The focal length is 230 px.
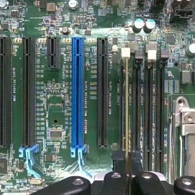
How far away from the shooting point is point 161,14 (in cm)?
19.3

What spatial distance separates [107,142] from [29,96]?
76mm

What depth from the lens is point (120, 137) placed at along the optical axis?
0.199 meters

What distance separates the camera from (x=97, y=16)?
0.196 meters

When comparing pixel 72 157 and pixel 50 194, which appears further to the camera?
pixel 72 157

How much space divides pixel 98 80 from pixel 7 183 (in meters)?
0.118

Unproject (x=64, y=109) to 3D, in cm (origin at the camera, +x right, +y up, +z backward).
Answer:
(-2.8, -1.0, -20.1)

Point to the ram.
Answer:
(127, 114)

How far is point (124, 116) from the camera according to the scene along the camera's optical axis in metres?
0.197

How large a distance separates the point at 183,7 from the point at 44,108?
5.77 inches

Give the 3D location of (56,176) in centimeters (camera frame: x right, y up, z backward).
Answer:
(-3.4, -6.8, -20.5)

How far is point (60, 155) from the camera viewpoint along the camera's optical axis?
204 mm

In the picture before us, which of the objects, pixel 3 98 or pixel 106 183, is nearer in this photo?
pixel 106 183

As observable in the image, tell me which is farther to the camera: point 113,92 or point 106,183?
point 113,92

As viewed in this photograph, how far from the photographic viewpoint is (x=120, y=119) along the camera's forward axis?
0.198m

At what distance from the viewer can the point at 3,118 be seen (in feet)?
0.643

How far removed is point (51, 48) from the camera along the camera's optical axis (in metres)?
0.193

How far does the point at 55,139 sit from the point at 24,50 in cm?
7.9
